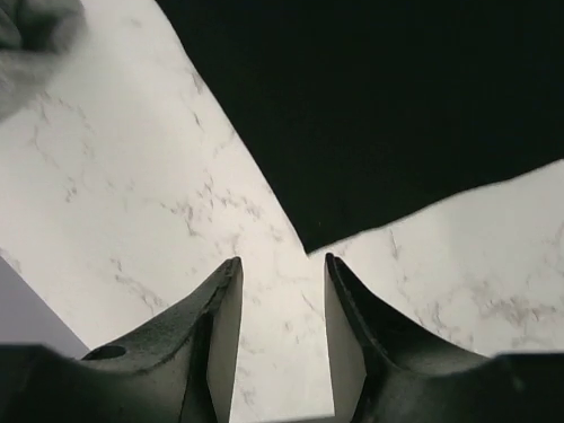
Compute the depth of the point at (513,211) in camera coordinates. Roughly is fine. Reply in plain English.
23 centimeters or so.
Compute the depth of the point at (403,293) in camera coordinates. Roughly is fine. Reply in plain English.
27 centimeters or so.
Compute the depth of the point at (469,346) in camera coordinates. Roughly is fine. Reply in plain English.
29 centimeters or so.
